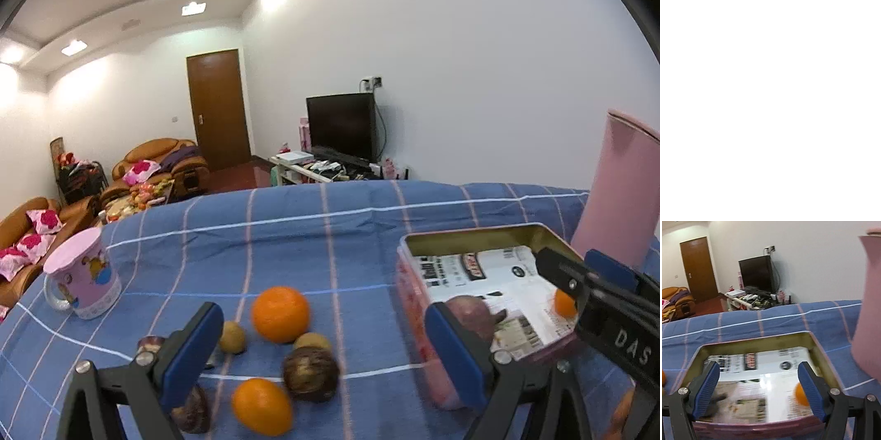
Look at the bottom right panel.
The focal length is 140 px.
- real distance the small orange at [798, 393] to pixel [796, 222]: 139 cm.
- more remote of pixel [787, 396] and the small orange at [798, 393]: Pixel [787, 396].
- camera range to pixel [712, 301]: 377 cm.
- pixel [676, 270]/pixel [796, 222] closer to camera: Pixel [796, 222].
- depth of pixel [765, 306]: 140 cm.
